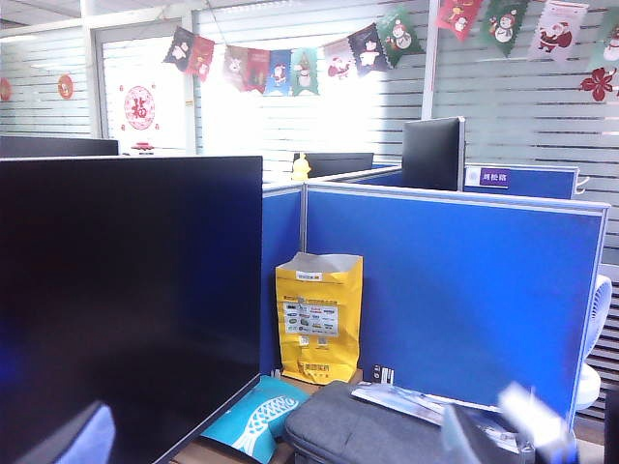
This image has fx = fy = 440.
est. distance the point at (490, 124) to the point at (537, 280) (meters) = 1.5
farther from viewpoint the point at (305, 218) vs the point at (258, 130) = point at (258, 130)
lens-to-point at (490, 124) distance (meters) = 2.1
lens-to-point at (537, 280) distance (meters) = 0.8
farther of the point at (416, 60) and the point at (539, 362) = point at (416, 60)
